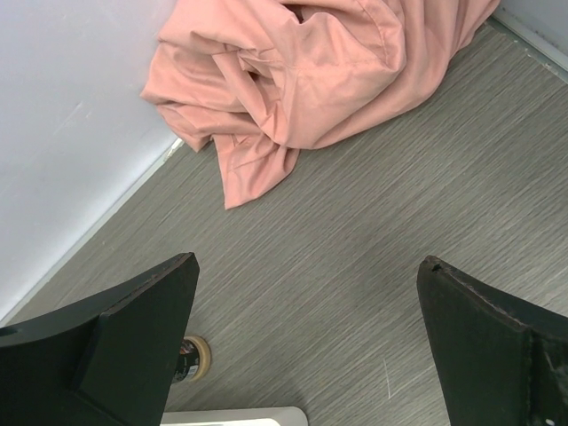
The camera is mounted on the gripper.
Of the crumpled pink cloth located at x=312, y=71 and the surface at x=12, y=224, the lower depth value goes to the crumpled pink cloth located at x=312, y=71.
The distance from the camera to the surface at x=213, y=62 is 0.343 meters.
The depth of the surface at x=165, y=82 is 0.374 meters.
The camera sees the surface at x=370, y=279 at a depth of 0.303 meters.
